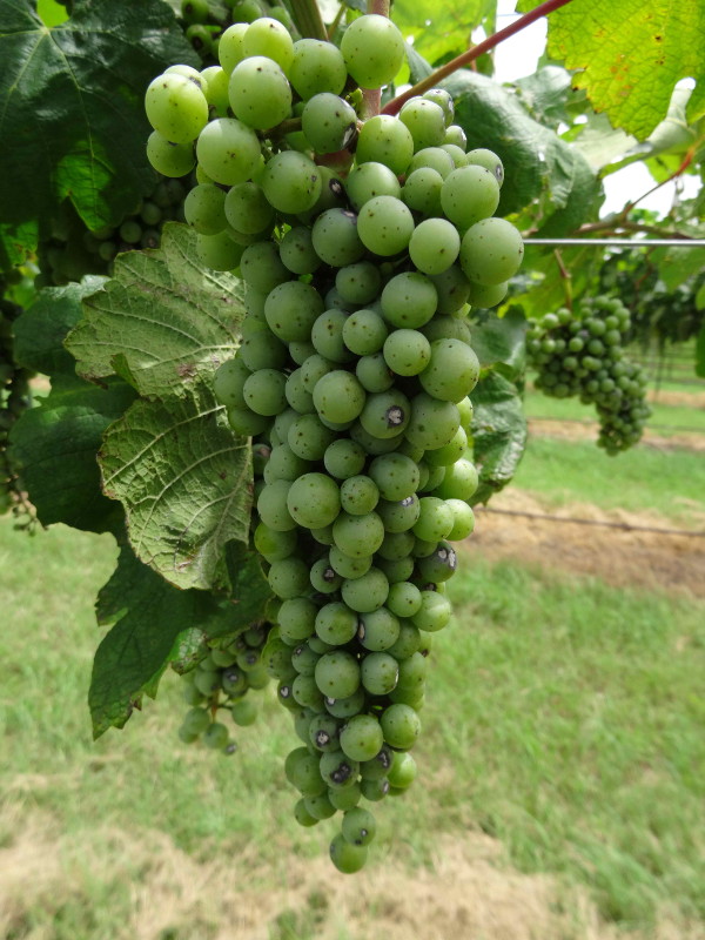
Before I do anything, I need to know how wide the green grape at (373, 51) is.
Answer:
0.6 in
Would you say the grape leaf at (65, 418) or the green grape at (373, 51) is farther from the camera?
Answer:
The grape leaf
